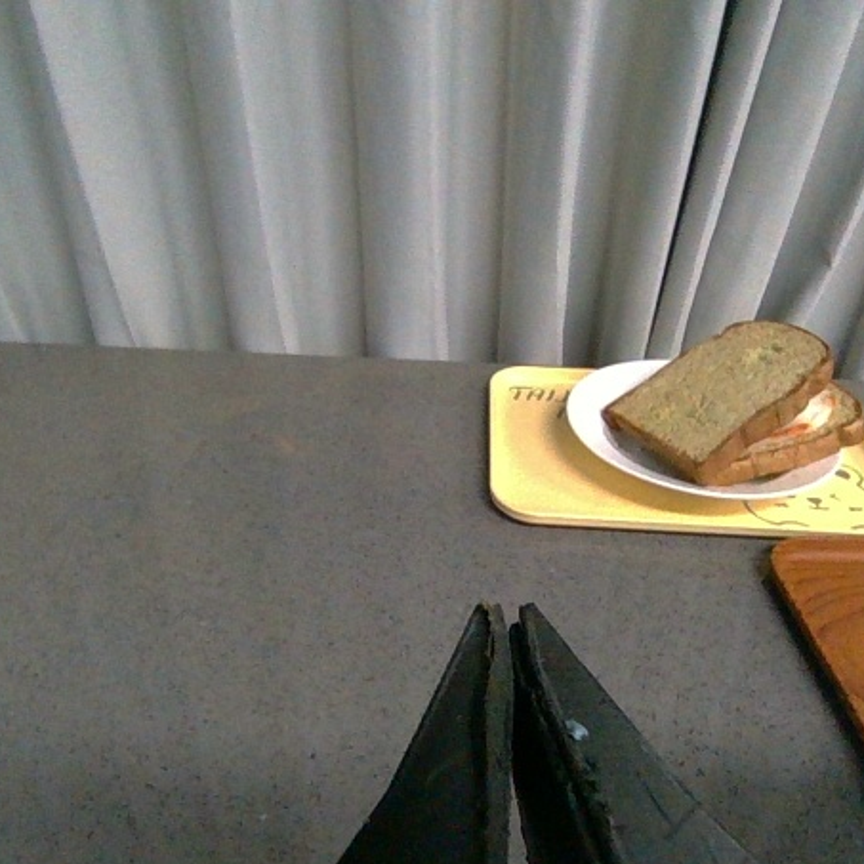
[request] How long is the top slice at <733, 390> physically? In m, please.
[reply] 0.145 m
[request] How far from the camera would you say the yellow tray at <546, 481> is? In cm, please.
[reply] 56.3 cm
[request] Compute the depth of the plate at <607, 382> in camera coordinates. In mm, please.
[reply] 647 mm
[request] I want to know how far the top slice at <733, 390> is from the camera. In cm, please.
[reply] 54.1 cm
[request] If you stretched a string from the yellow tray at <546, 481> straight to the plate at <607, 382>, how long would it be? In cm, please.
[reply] 13.4 cm
